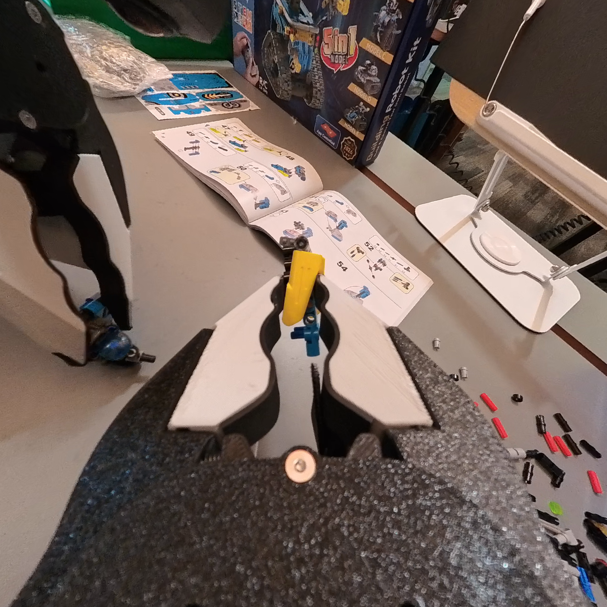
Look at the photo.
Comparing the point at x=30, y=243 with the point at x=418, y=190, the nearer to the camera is the point at x=30, y=243.
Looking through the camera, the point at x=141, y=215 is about 247 millimeters away.
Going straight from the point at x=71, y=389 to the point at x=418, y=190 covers 479 millimeters.
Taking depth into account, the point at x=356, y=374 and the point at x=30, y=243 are 141 millimeters apart.
